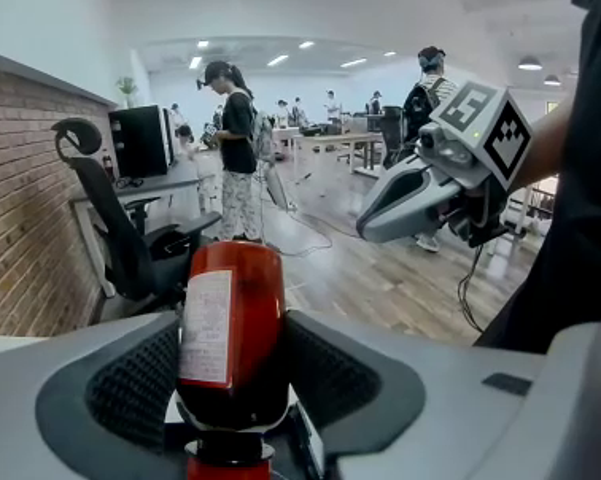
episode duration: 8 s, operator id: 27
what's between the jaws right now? A reddish-brown bottle with a pale printed label.
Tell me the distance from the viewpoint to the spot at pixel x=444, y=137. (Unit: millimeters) Approximately 238 mm.
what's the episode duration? The episode duration is 8 s.
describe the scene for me It's a bright open room with a wood-look floor, a brick wall on the left and ceiling lights. Several people are standing around, and there are tables and office chairs. In the foreground a gripper has an item between its jaws, and another handheld gripper is off to the right.
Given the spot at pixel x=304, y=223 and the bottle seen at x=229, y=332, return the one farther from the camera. The spot at pixel x=304, y=223.
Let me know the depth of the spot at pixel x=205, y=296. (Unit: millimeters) Approximately 103 mm.
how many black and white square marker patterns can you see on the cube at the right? Two marker patterns are visible on the cube.
